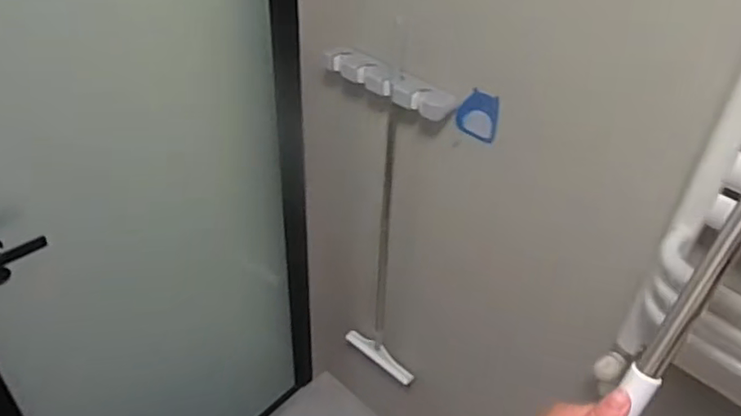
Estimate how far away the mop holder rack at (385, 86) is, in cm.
114.6
